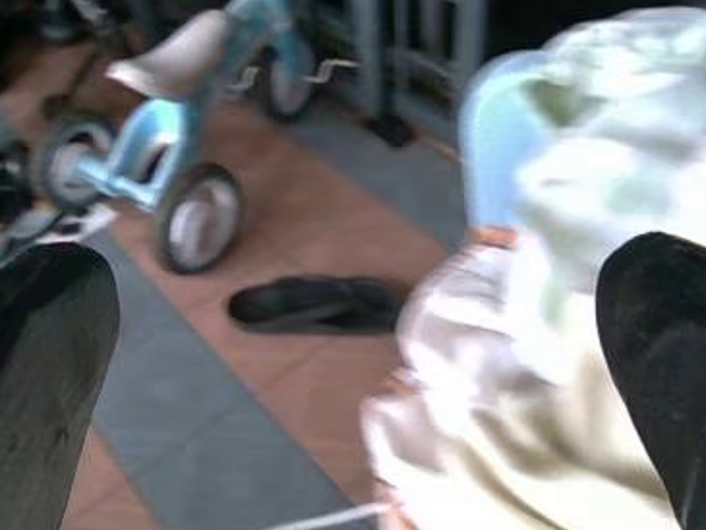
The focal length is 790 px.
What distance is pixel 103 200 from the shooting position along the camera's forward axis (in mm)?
1280

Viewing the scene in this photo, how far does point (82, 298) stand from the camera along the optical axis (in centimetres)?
8.7

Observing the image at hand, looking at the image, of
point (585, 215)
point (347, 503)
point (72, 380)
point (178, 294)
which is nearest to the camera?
point (72, 380)

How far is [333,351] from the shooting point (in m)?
1.069

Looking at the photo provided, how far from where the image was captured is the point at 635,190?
0.862 ft

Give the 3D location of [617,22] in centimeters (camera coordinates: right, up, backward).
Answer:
(11.9, 11.0, -35.4)

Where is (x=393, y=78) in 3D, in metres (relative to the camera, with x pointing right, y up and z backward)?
(0.065, 0.307, -1.282)

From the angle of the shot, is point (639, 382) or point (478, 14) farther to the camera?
point (478, 14)

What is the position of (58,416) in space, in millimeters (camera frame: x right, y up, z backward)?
(-31, -16, -82)

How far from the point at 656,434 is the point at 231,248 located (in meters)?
1.139

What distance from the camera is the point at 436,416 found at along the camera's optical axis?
0.865 ft

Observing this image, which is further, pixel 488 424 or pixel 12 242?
pixel 12 242

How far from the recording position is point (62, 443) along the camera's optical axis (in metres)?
0.083

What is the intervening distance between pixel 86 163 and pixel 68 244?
3.898ft

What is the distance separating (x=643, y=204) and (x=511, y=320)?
0.187 feet

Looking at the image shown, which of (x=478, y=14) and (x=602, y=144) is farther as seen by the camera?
(x=478, y=14)

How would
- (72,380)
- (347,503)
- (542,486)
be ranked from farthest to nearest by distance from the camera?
1. (347,503)
2. (542,486)
3. (72,380)

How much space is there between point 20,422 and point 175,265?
1.078 m

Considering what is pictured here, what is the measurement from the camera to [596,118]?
29.2cm

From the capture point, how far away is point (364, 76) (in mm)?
1282

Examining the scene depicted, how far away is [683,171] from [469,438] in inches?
4.31

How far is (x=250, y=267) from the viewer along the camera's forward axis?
1.178 m

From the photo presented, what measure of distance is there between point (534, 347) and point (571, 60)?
158 mm
